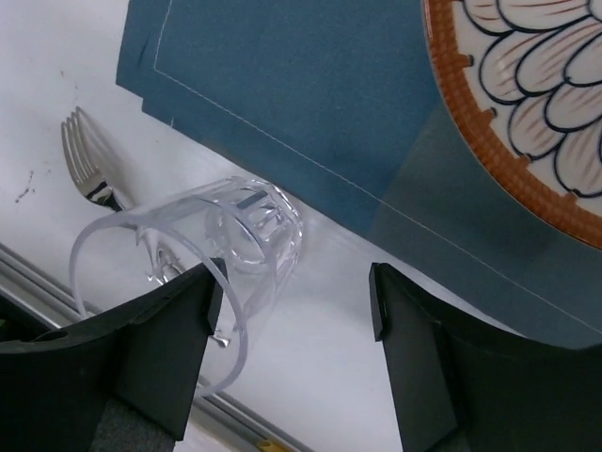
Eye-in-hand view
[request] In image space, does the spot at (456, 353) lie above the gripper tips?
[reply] No.
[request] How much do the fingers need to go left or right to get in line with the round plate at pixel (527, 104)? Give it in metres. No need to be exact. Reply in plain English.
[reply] I need to move sideways to line up with the round plate at pixel (527, 104), and the move is 0.09 metres to the right.
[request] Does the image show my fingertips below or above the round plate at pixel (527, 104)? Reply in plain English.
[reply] The fingertips appear below the round plate at pixel (527, 104) in the image.
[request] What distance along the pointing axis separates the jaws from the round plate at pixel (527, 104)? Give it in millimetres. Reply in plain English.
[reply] The gripper's remaining advance to be level with the round plate at pixel (527, 104) is 42 millimetres.
